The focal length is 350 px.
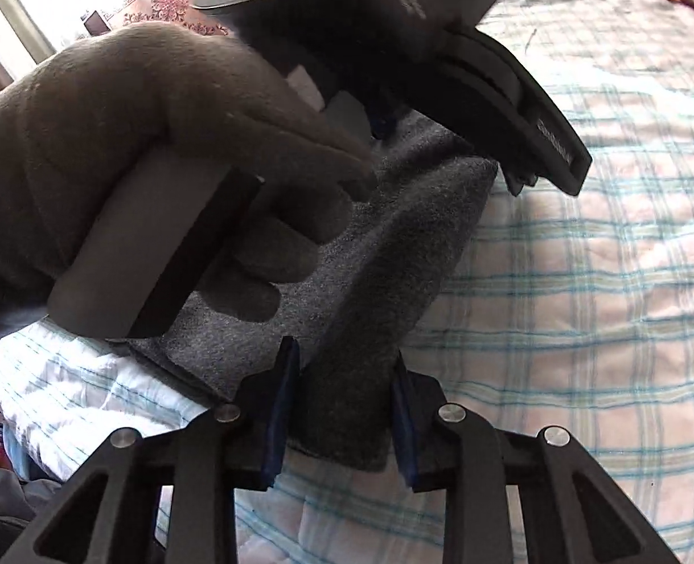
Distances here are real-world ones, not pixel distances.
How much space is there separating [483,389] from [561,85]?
0.261m

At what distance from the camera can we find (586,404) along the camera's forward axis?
0.403 ft

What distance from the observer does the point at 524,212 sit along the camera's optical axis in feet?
0.602

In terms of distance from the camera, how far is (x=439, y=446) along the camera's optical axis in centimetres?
7.5

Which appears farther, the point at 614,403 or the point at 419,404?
the point at 614,403

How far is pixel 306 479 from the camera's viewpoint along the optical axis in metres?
0.150

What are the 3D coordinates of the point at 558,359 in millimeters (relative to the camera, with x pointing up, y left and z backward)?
(-37, -98, -139)

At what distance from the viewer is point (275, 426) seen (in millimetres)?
82

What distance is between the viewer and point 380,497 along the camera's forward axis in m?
0.135

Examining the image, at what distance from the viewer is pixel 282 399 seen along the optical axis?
0.094m

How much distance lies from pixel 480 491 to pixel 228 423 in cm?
6.0

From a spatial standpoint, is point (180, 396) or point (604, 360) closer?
point (604, 360)

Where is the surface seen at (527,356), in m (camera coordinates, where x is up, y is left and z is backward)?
(-0.036, -0.084, -0.145)

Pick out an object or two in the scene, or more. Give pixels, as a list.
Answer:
- pants (377,246)

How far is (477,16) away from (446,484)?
127 mm

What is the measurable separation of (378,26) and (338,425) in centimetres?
11.6

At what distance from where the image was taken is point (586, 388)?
4.98 inches

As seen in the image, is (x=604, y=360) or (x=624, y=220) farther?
(x=624, y=220)
